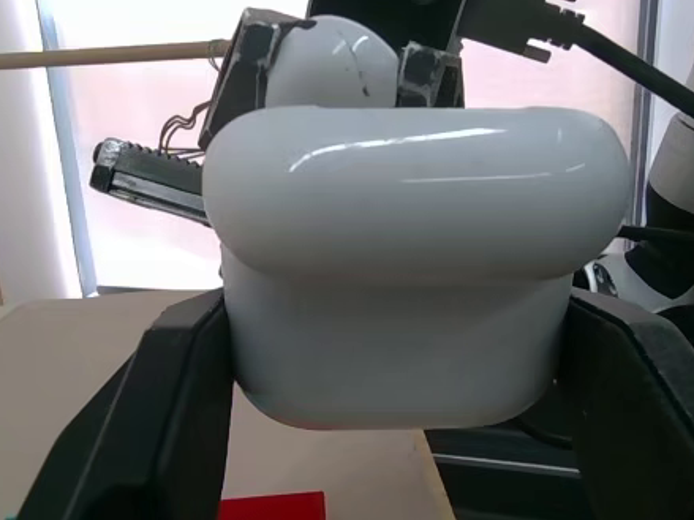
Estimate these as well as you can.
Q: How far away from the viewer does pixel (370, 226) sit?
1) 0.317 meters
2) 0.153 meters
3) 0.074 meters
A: 3
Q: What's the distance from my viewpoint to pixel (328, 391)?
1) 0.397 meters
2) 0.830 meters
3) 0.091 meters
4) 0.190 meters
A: 3
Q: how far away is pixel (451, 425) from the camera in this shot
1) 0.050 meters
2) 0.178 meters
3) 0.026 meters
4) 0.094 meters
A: 4
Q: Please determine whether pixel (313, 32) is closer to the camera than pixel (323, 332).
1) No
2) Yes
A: 1
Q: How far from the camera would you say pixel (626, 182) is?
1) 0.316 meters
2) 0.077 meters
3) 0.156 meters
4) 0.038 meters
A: 2
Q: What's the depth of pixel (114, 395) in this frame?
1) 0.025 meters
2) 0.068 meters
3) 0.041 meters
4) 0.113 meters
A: 2
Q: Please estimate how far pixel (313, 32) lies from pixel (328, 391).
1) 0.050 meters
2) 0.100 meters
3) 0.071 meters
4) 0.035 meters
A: 3
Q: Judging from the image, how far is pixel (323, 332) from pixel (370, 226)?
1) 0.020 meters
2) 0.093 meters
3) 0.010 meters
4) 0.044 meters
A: 1
